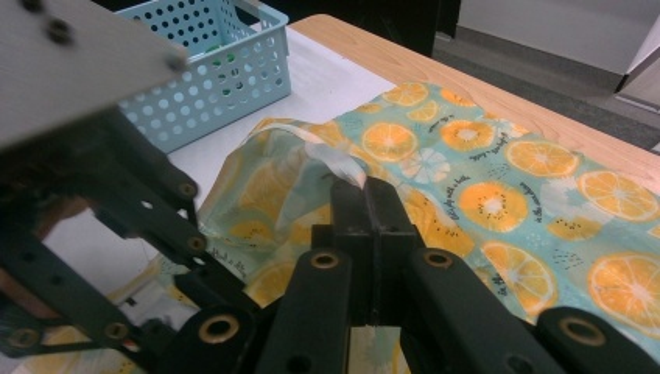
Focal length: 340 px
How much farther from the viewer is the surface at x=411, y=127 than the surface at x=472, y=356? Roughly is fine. Roughly 273 millimeters.
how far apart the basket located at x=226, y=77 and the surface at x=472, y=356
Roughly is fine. Roughly 333 millimeters.
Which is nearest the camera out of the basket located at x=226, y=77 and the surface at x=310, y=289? The surface at x=310, y=289.
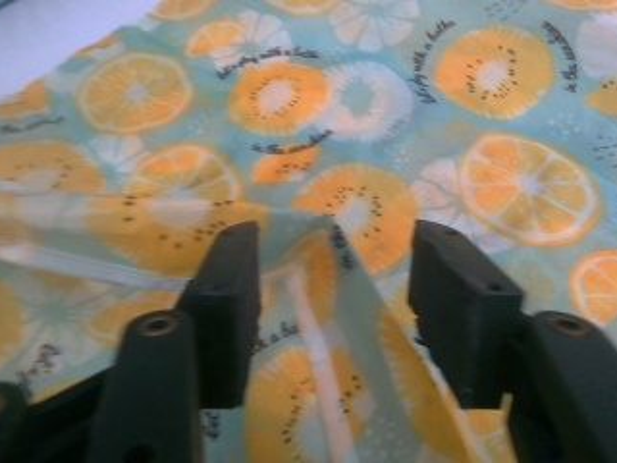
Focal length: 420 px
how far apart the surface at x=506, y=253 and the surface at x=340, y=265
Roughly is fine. Roughly 58 millimeters.
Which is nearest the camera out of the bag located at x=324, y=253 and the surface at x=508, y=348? The surface at x=508, y=348.
